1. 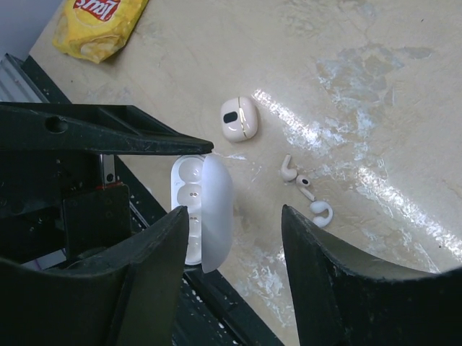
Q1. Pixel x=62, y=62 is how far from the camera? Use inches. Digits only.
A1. 19.8

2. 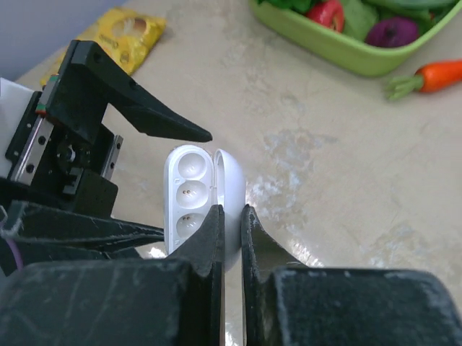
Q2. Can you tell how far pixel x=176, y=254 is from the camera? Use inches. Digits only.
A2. 3.3

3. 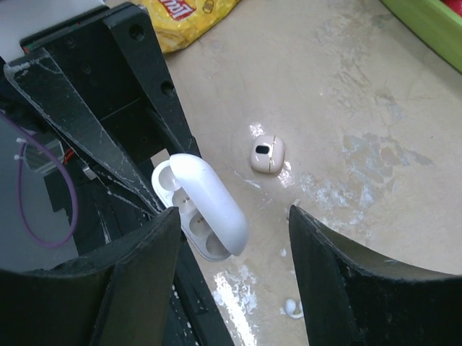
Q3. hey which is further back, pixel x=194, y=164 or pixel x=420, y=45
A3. pixel x=420, y=45

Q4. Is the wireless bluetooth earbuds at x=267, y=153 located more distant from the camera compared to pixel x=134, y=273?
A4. yes

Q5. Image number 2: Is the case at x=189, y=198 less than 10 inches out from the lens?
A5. yes

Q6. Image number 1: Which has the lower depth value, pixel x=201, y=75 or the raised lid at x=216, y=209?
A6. raised lid at x=216, y=209

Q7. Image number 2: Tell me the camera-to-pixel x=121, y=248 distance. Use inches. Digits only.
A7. 9.0

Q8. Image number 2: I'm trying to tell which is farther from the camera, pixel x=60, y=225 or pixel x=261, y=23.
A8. pixel x=261, y=23

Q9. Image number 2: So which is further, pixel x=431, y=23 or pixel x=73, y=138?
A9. pixel x=431, y=23

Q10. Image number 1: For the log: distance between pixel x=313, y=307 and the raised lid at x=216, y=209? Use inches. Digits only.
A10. 3.4

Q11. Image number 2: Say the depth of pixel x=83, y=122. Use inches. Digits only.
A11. 8.1

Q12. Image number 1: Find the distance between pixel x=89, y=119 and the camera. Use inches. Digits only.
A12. 6.9

